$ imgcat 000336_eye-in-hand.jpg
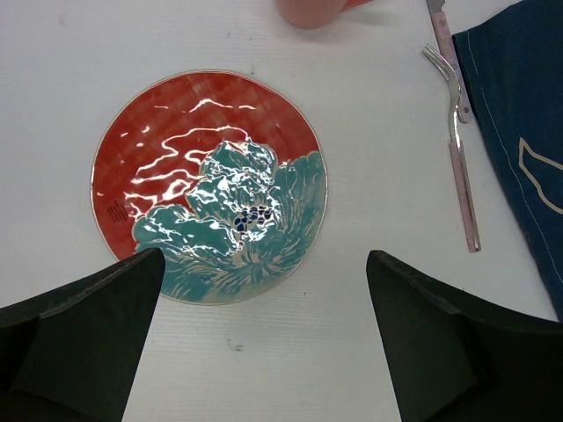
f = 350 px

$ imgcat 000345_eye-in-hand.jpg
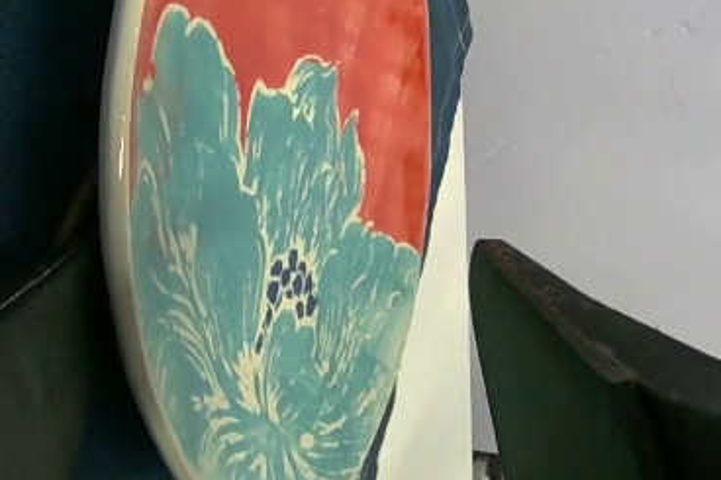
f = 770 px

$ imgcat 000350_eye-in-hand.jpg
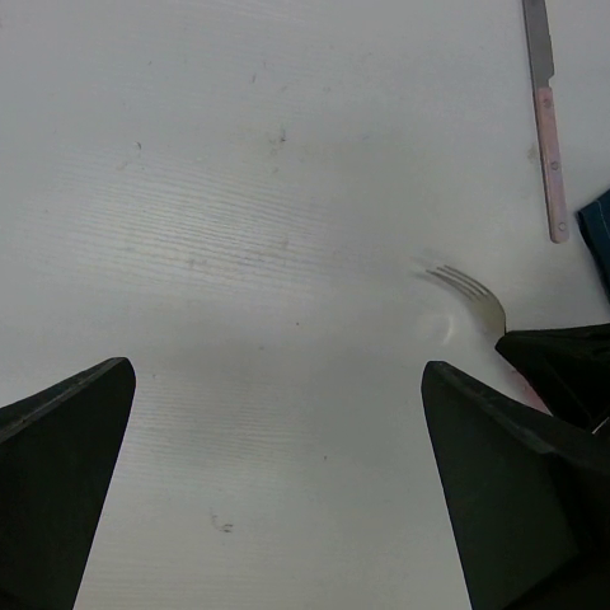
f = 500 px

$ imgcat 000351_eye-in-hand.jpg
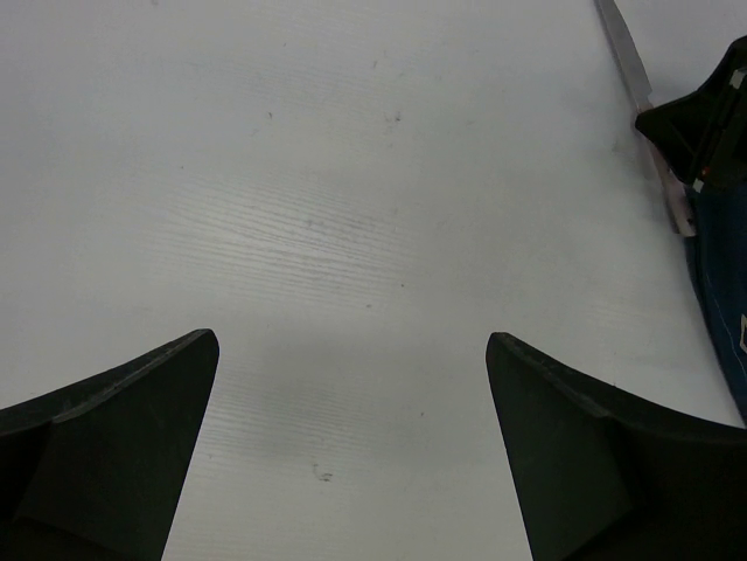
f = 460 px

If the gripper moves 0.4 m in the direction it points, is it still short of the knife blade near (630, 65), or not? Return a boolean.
False

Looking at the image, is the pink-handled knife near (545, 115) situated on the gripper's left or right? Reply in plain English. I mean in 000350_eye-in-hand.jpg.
The side of the gripper that the pink-handled knife near (545, 115) is on is the right.

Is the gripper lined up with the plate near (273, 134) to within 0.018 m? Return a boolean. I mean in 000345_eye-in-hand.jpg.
False

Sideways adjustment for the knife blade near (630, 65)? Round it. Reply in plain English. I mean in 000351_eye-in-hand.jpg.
The left/right gap between the gripper fingers and the knife blade near (630, 65) measures 0.23 m right.

